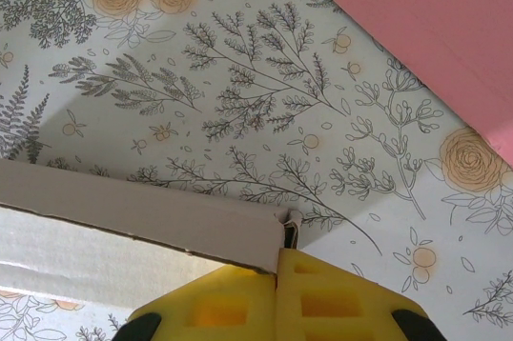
To bring the tool in line with the box located at (52, 233), nudge it left.
The depth of the box located at (52, 233) is 9 centimeters.
